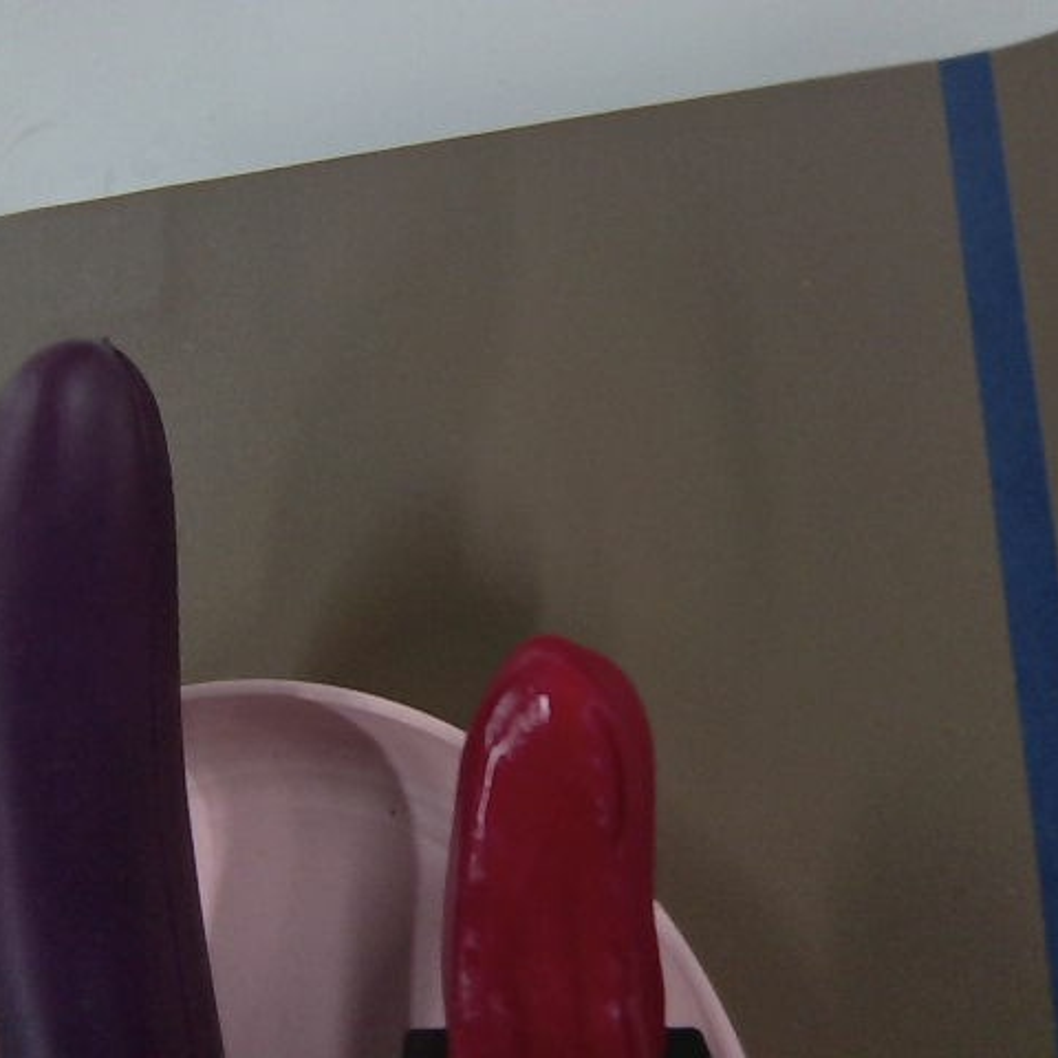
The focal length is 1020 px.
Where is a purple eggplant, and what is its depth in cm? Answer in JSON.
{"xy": [62, 673], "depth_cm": 17.4}
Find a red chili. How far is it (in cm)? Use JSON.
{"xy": [552, 931], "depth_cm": 14.3}
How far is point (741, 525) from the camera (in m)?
0.218
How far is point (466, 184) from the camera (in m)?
0.248
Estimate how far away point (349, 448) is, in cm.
24.5
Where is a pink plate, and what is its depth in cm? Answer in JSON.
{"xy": [320, 787], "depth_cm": 22.4}
